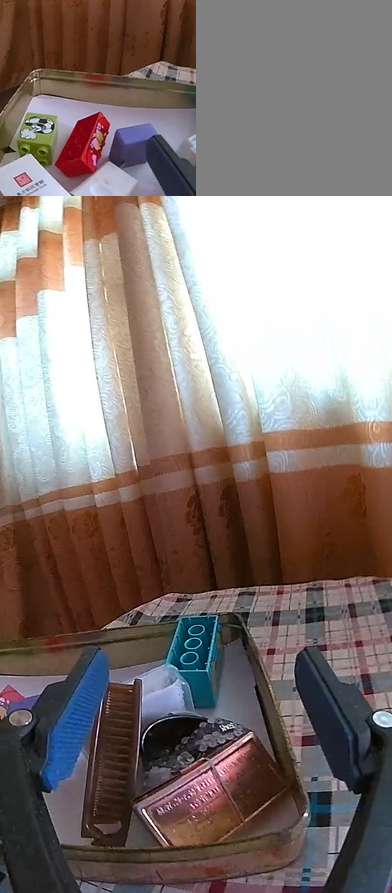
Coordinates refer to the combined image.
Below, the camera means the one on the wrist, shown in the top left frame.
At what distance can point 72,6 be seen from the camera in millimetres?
797

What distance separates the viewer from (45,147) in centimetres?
17.0

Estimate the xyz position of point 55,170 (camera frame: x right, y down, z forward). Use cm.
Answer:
(-3.7, 6.8, 18.1)

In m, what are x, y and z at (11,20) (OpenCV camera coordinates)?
(-0.461, -0.419, 0.990)

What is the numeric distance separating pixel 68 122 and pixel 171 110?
5.42 inches

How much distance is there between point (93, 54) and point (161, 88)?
590mm

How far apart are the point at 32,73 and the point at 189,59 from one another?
0.509 meters

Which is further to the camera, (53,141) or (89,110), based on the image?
(89,110)

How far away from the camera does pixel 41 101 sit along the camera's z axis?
0.254 m

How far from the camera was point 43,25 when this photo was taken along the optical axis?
990mm

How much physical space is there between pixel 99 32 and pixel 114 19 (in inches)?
4.02

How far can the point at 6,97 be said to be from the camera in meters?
1.253

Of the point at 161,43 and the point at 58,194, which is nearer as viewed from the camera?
the point at 58,194

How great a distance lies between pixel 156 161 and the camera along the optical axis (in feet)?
0.332

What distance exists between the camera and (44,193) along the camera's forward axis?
5.28 inches

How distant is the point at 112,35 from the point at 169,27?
21.1cm

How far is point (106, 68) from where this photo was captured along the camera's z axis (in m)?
0.791

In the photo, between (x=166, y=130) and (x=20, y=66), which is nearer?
(x=166, y=130)

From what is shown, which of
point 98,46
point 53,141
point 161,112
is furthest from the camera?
point 98,46

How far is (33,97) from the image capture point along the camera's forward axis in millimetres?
257

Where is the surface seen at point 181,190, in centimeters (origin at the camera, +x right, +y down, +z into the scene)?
(3.6, 3.9, 7.6)

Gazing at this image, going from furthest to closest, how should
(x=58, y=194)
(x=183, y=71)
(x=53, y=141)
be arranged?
1. (x=183, y=71)
2. (x=53, y=141)
3. (x=58, y=194)

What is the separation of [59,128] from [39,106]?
42mm
